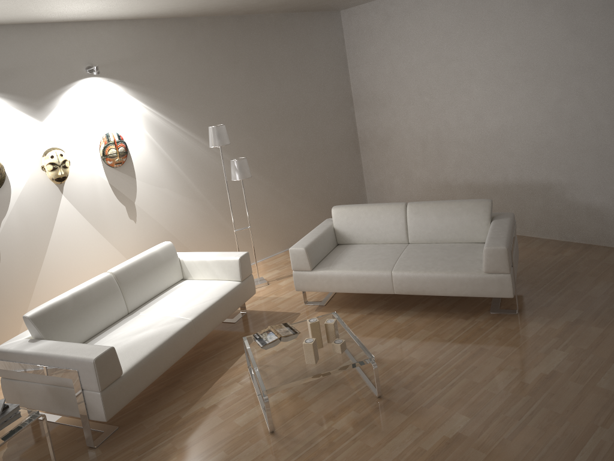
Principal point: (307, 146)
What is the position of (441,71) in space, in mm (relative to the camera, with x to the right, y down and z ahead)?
(1516, -850, 5939)

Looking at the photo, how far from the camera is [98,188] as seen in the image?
16.0 ft

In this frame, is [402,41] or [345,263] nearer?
[345,263]

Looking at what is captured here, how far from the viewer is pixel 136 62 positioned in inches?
202

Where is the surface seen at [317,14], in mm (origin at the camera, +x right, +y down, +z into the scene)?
(133, -1676, 6658)

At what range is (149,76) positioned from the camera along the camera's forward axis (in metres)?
5.21

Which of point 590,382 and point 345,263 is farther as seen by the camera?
point 345,263

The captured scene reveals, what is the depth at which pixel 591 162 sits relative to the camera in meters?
4.90

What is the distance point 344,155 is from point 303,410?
408 centimetres

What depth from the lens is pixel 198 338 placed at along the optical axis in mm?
3846

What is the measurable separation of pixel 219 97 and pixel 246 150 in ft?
2.20

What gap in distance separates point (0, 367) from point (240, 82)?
11.6 feet

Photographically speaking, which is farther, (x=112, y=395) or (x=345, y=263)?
(x=345, y=263)

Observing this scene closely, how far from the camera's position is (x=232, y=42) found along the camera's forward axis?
5.83 m

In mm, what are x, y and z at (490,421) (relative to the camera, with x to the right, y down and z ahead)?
(988, 1481, 2833)

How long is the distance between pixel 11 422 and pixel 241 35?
4222 millimetres

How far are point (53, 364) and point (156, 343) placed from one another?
2.07 feet

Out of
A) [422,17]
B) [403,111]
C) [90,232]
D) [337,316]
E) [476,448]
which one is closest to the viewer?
[476,448]

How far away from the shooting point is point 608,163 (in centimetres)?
479

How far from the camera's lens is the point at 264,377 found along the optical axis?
3136 mm

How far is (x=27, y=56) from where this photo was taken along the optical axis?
4499 millimetres

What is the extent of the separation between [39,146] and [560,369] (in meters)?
4.32

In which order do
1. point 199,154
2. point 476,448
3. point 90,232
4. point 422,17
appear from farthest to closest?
point 422,17 > point 199,154 > point 90,232 > point 476,448
